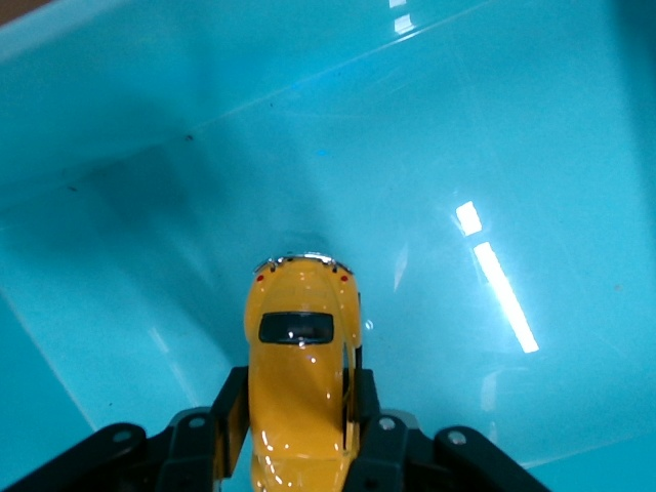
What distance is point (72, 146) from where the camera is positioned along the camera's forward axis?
0.453ft

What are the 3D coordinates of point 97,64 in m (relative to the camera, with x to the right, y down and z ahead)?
(-0.059, -0.047, 0.100)

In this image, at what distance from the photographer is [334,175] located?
0.168 meters

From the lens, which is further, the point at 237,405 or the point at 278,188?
the point at 278,188

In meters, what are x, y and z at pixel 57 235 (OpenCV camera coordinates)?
(-0.121, -0.006, 0.175)

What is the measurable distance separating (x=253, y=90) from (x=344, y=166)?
4.7cm

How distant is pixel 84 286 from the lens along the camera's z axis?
0.595 ft

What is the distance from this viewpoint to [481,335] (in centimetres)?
18.9

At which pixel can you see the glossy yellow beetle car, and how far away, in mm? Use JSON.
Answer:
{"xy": [299, 384], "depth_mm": 140}

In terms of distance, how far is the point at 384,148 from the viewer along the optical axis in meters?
0.165

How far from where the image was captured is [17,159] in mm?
133

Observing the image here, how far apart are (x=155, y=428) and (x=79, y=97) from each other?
0.166 metres

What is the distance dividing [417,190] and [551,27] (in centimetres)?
8.0

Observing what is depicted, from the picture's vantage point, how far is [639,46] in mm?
152

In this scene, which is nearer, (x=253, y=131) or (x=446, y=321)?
(x=253, y=131)

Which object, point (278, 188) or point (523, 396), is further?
point (523, 396)

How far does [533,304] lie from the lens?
0.606 ft

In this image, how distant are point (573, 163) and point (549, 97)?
3.0 centimetres
